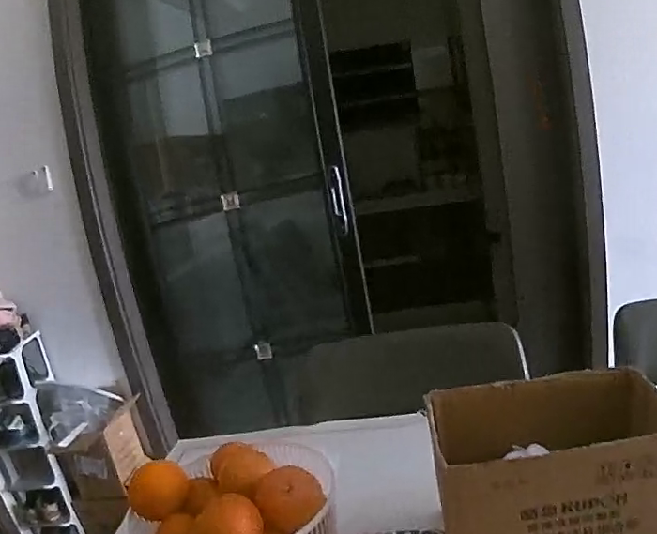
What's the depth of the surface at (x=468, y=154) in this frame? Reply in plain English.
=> It's about 2.32 meters away.
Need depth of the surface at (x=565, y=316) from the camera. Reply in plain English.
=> About 1.84 meters.
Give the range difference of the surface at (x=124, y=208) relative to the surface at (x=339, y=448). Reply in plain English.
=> That's about 1.06 meters.
